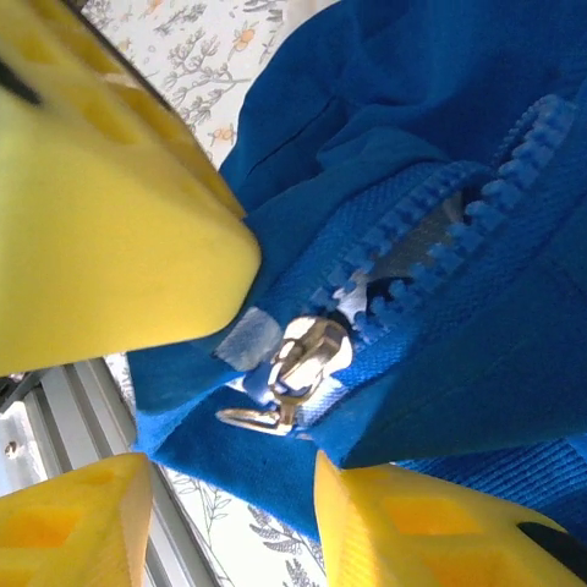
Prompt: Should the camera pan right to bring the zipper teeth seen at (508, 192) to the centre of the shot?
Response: yes

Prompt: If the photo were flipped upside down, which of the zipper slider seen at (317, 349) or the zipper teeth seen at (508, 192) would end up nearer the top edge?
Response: the zipper slider

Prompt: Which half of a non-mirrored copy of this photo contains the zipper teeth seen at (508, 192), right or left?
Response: right

